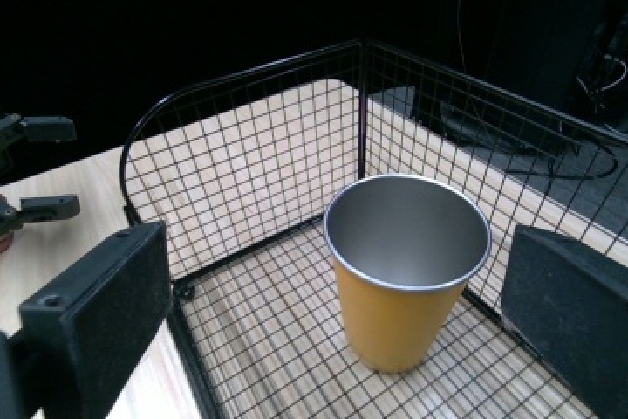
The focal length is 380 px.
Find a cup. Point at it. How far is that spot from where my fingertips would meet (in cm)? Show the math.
Where the fingertips would meet: pixel (327, 231), depth ≈ 11.2 cm
Cup: pixel (407, 231), depth ≈ 25.0 cm
Forward = object depth - fingertip depth = 25.0 - 11.2 = 13.8 cm
Right of the fingertips ≈ 6.3 cm
Down from the fingertips ≈ 0.8 cm
Straight-line distance = √(forward² + right² + down²) = √(13.8² + 6.3² + 0.8²) = 15.2 cm
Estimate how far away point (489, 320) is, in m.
0.281
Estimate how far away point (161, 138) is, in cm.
52.1
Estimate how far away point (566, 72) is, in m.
1.340
